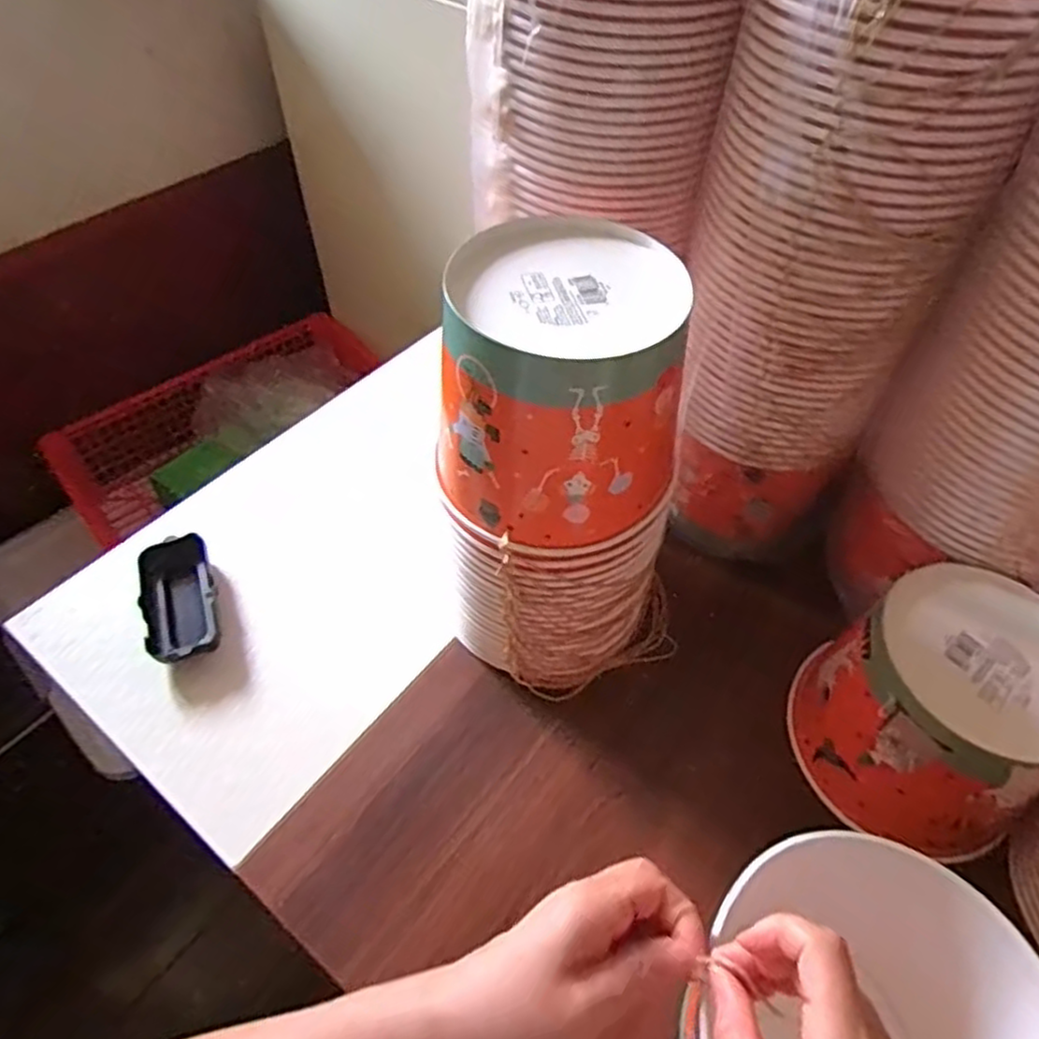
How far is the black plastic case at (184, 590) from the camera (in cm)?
55.6
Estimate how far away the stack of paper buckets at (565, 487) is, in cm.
47.9
